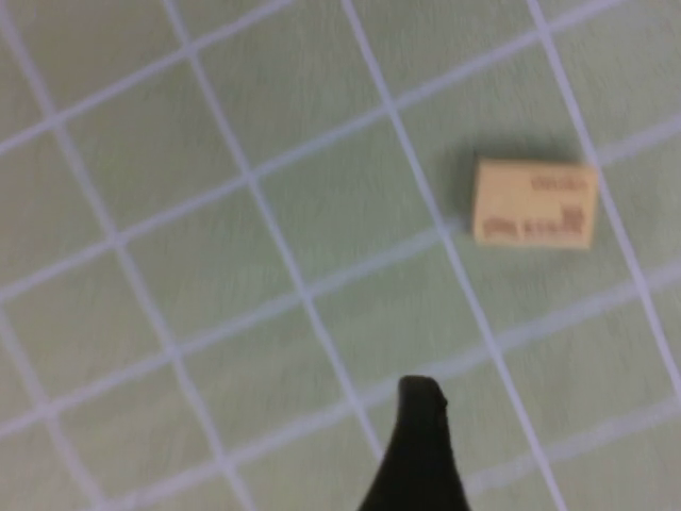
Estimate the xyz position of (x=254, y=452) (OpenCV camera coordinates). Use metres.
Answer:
(-0.031, 0.071, 0.244)

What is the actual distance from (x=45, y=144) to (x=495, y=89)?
15.6 cm

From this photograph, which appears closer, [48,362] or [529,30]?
[529,30]

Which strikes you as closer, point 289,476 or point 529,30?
point 529,30

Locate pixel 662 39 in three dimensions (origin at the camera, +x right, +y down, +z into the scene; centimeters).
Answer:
(10.4, -7.2, 20.6)

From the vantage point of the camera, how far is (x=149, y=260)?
0.763 feet

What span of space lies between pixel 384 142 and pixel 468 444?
114 millimetres

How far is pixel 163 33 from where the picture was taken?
217mm

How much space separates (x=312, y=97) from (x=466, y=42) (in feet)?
0.176

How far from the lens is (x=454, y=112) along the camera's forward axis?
0.707 ft

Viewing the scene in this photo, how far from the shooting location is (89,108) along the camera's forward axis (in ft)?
0.735

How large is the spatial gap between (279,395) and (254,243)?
5.8 cm

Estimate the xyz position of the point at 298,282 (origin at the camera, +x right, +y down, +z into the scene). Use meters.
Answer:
(-0.014, 0.007, 0.230)

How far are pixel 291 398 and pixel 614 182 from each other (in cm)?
13.6

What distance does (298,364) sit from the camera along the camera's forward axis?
0.236 metres

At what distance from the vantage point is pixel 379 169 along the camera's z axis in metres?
0.221

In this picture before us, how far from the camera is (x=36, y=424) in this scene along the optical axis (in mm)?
248

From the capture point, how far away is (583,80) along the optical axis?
0.210m

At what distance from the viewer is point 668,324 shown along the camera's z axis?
0.734 feet
